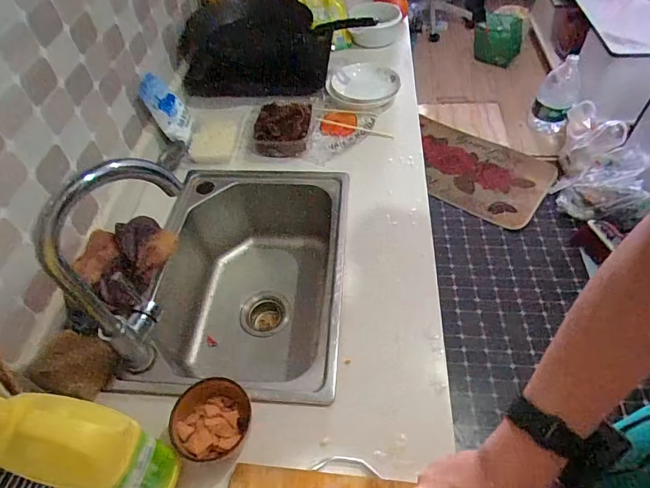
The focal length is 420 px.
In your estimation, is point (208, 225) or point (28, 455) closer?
point (28, 455)

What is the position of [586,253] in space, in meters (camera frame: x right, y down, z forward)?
(0.982, 0.037, 1.582)

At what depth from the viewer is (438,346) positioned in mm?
646

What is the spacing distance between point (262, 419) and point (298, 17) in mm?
948

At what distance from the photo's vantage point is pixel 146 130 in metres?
0.88

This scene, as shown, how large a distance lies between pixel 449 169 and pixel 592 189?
569 millimetres

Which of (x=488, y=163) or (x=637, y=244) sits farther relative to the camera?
(x=488, y=163)

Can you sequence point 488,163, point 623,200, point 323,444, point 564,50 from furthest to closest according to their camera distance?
point 564,50 > point 488,163 > point 623,200 > point 323,444

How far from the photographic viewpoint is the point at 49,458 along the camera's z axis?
0.38 metres

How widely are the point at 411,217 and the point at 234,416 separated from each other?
0.46 m

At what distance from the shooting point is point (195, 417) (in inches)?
21.68

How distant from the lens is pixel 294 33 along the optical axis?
1.12 meters

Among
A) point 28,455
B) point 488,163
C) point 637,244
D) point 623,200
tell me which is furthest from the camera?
point 488,163

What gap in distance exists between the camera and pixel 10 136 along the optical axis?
56.1 centimetres

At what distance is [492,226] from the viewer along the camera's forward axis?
1.75 meters

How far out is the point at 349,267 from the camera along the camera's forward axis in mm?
727

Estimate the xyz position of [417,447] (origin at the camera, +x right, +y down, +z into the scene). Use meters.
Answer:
(0.121, 0.266, 0.552)

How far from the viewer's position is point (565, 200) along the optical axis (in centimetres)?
171.0

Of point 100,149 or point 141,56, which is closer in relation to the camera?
point 100,149

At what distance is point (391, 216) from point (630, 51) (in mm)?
1617

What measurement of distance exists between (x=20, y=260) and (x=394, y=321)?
55.1 centimetres

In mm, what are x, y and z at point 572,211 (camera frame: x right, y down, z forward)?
(985, -127, 1672)

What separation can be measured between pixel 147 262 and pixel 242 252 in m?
0.30
